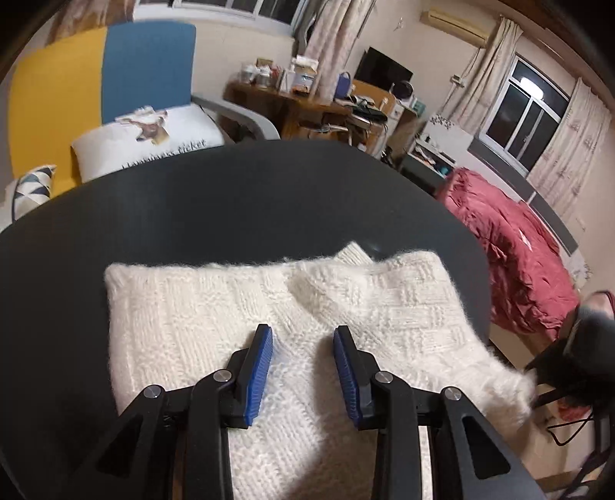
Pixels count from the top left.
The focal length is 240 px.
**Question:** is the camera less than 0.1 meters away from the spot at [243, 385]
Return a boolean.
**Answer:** True

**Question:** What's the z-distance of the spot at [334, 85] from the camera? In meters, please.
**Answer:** 1.26 meters.

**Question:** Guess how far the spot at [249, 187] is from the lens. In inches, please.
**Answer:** 12 inches.

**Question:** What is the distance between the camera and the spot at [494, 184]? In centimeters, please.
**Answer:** 190 centimeters.

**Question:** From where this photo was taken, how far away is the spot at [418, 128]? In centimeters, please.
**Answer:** 216 centimeters.

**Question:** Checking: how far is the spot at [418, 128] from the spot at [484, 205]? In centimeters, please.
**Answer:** 201 centimeters.

